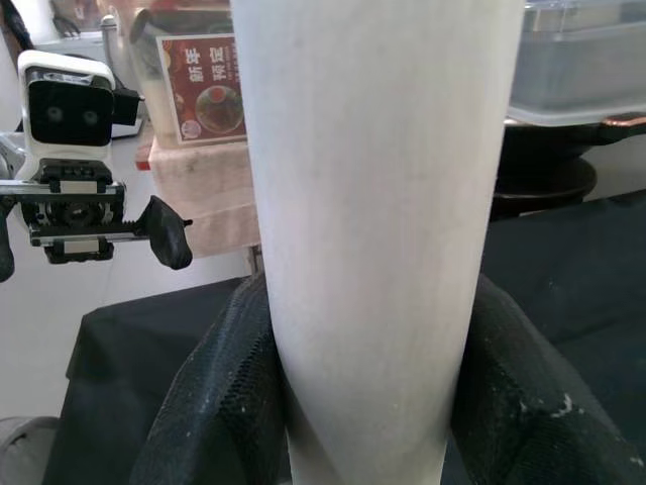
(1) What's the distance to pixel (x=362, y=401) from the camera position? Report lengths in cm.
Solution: 6.3 cm
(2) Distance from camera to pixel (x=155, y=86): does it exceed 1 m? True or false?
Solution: False
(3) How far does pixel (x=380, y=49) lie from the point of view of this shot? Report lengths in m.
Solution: 0.049 m
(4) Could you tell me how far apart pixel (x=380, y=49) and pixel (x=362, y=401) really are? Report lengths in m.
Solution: 0.049 m
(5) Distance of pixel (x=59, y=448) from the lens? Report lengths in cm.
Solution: 27.1 cm
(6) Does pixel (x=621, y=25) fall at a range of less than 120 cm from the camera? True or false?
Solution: True
